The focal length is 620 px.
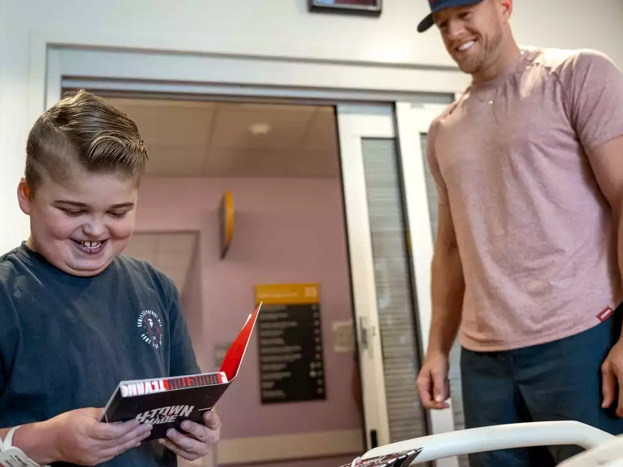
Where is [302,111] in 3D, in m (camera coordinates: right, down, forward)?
(-0.05, -0.62, 3.16)

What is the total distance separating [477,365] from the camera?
126cm

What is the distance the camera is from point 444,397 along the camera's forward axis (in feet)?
4.42

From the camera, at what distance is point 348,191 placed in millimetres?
2046

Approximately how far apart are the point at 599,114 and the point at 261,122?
7.41 ft

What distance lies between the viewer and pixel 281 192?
160 inches

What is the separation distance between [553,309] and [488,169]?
0.33 meters

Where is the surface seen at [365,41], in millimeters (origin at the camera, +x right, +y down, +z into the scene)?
(177, -638, 2069)

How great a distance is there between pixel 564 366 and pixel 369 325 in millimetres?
907

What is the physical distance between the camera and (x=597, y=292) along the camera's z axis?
1.13m

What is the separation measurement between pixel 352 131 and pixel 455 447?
4.82ft

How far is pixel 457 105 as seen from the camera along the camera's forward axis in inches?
57.1

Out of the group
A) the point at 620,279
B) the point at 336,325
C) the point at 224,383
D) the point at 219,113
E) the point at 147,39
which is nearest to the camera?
the point at 224,383

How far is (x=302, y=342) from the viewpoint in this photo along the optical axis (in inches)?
147

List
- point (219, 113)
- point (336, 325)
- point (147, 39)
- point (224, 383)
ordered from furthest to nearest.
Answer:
point (336, 325), point (219, 113), point (147, 39), point (224, 383)

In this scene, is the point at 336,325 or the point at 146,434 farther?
the point at 336,325

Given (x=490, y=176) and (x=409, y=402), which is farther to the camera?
(x=409, y=402)

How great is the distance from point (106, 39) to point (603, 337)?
154 cm

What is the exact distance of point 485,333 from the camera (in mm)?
1236

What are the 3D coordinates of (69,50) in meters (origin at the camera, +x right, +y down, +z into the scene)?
(-0.73, -0.55, 1.84)

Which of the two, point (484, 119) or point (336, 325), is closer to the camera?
point (484, 119)

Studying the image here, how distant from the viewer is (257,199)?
4022 mm

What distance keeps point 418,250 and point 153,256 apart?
2.89 m
